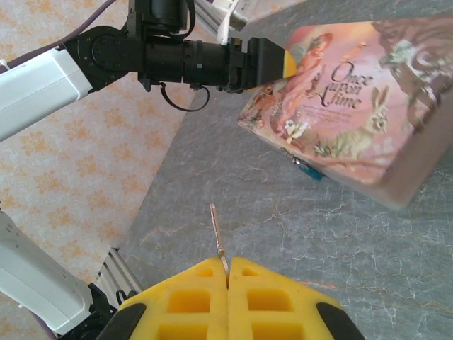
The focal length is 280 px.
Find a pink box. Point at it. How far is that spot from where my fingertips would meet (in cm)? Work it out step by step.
Where the fingertips would meet: at (230, 271), depth ≈ 9.3 cm
Pink box: at (364, 115), depth ≈ 27.7 cm
Ahead = object depth − fingertip depth = 27.7 − 9.3 = 18.4 cm
Right of the fingertips ≈ 13.5 cm
Down from the fingertips ≈ -8.8 cm
Distance = √(ahead² + right² + down²) = √(18.4² + 13.5² + (-8.8)²) = 24.5 cm
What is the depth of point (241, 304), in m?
0.06
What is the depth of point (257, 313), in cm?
6.0
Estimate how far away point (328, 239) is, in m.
0.34
